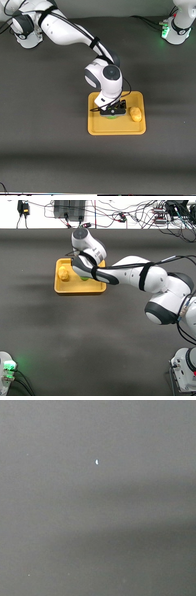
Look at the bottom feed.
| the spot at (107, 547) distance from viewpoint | 51 cm |
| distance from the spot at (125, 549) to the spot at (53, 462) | 18 cm |
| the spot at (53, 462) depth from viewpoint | 48 cm |
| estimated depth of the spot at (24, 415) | 46 cm |
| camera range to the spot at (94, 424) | 47 cm |
